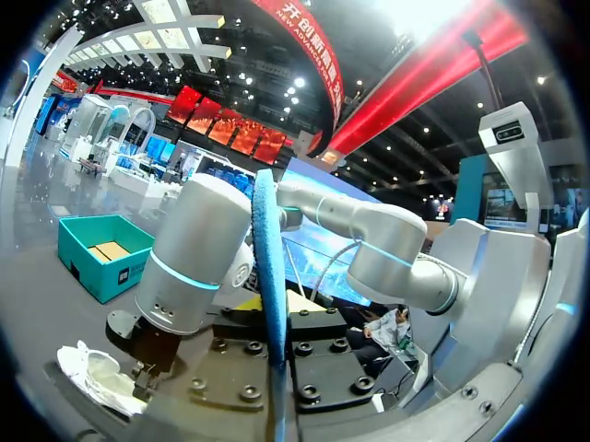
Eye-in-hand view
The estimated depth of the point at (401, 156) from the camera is 6.00 metres.
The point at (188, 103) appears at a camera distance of 5.43 metres.
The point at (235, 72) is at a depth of 4.65 metres.
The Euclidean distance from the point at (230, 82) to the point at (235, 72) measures 0.69 metres.
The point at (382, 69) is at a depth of 3.13 metres.
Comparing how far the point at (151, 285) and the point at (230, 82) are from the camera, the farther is the point at (230, 82).
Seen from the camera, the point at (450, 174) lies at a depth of 5.20 metres.
